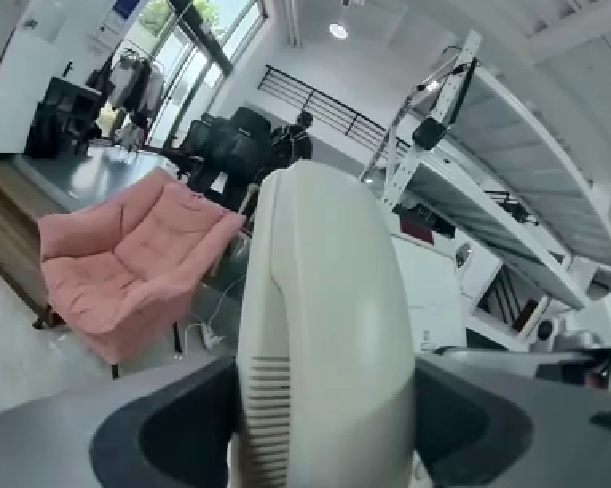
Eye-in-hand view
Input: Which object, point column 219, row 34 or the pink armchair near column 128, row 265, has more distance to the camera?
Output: point column 219, row 34
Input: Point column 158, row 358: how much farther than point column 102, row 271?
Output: 229mm
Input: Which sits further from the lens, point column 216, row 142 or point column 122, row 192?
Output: point column 216, row 142
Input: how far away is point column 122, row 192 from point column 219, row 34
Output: 5314mm
